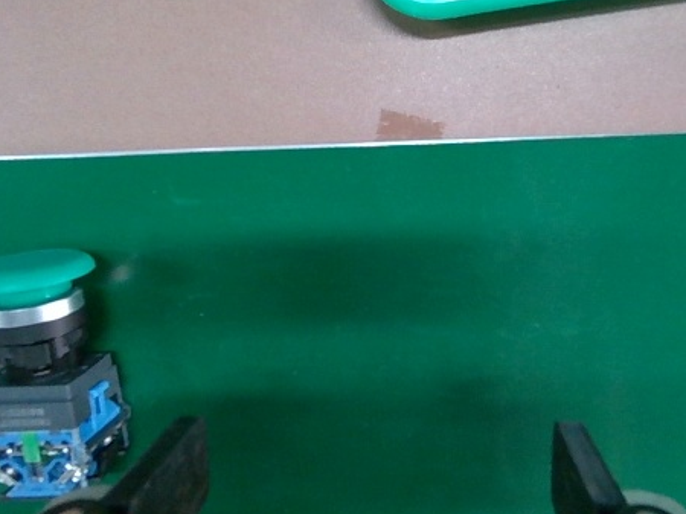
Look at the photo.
Figure out the three-component gripper-frame offset to the green-capped button at 32,278. (Unit: millimeters) The move is 110 mm left, 40 mm up and 23 mm forward.
